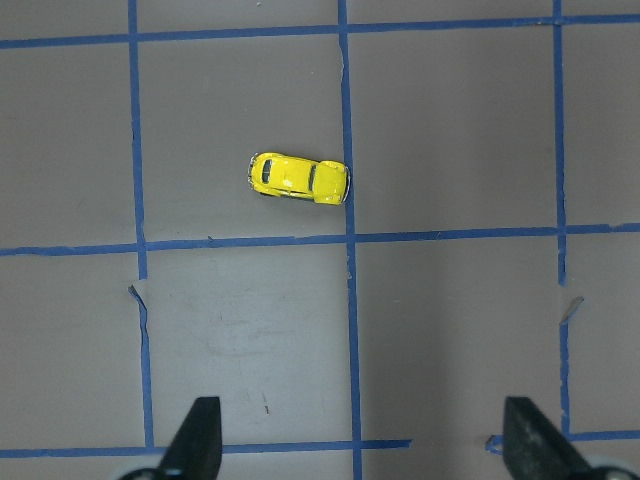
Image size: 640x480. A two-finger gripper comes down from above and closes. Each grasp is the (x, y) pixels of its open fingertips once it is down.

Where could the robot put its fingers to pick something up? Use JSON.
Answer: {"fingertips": [[295, 207], [303, 151]]}

